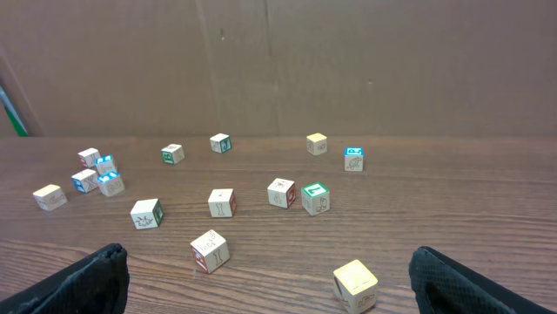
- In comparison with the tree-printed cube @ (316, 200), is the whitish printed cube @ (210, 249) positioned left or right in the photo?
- Left.
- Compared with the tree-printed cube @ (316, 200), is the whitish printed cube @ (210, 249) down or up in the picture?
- Down.
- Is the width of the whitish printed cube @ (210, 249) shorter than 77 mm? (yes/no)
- Yes.
